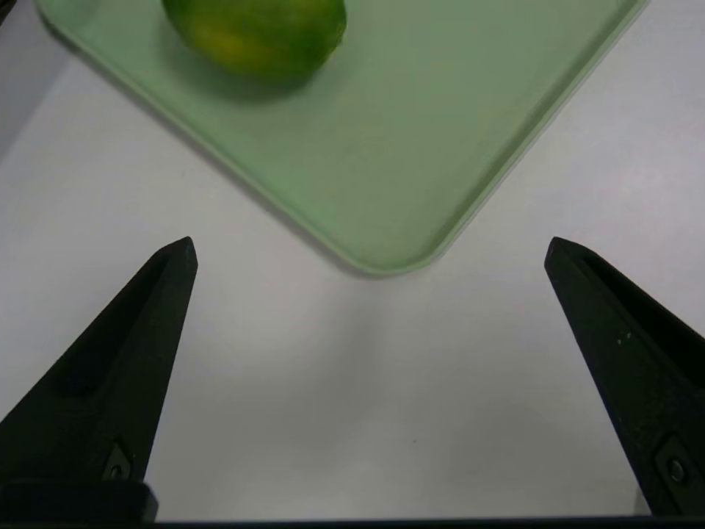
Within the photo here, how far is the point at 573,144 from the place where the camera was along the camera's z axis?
233 millimetres

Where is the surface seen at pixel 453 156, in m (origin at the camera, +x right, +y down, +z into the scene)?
(0.050, -0.054, 0.237)

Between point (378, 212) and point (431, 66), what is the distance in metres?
0.078

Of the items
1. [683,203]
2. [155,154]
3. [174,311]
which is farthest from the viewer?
[155,154]

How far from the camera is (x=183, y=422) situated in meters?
0.254

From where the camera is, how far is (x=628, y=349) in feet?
0.290

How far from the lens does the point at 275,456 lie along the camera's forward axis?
249 mm

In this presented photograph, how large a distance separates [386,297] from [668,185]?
5.68 inches

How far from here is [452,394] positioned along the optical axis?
240 millimetres

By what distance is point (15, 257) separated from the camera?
0.264 metres

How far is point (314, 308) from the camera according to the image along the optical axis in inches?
9.71

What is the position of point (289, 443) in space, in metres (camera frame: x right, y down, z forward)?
(-0.033, 0.095, 0.249)

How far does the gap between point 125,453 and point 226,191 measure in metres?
0.189

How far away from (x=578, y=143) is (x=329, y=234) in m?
0.129

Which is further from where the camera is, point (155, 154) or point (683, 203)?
point (155, 154)

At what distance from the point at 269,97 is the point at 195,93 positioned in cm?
4.1

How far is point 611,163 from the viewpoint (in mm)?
231

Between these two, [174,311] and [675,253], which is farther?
[675,253]

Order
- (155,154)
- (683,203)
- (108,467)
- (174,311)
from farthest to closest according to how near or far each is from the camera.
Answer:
(155,154)
(683,203)
(174,311)
(108,467)

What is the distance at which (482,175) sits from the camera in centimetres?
23.6

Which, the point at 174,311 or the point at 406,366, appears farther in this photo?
the point at 406,366

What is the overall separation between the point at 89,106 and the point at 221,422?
7.49 inches

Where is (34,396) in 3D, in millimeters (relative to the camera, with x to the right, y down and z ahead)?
(-50, 21, 71)
